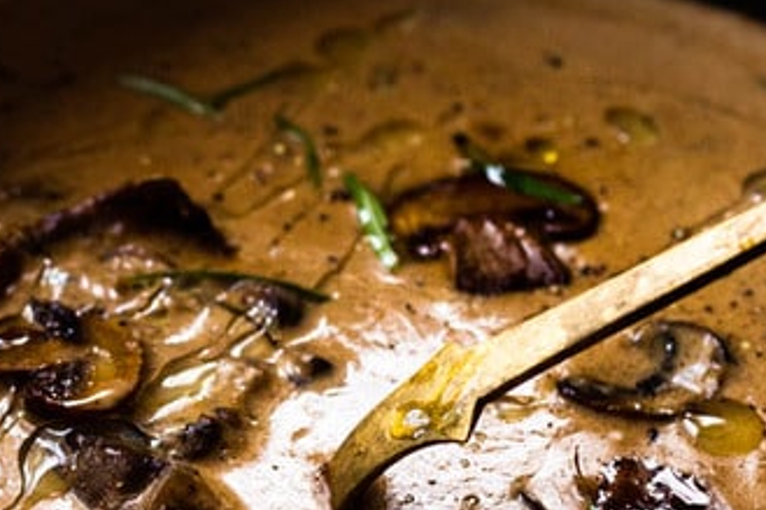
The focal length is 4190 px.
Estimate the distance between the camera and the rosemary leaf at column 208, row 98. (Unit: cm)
64.8
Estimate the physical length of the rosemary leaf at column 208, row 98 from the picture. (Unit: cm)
2.8
